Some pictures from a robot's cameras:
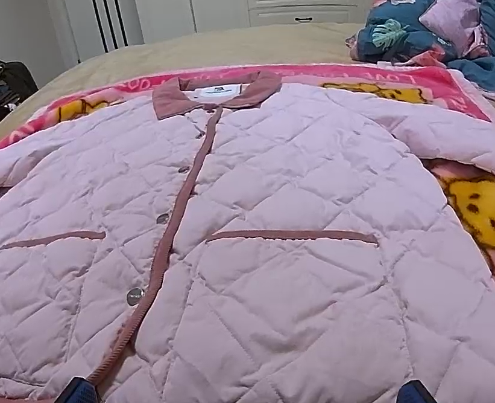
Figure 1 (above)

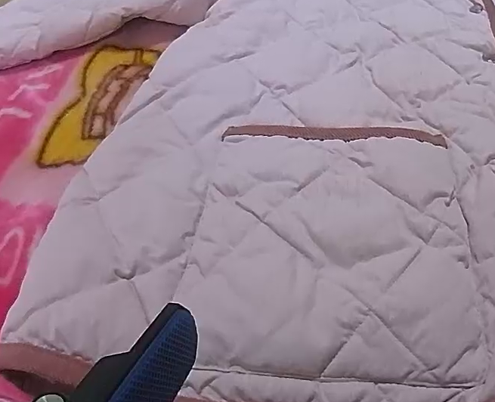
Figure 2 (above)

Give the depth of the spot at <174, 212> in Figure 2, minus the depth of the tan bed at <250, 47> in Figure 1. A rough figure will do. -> -100 centimeters.
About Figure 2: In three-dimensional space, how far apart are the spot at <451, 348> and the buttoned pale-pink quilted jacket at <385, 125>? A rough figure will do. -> Approx. 16 centimeters.
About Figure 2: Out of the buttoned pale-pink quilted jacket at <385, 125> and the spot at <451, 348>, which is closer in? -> The spot at <451, 348>.
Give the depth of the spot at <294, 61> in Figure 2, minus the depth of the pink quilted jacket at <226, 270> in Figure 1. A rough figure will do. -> 9 centimeters.
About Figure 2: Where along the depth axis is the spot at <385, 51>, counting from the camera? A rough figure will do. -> Approx. 37 centimeters.
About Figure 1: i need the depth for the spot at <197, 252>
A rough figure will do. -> Approx. 30 centimeters.
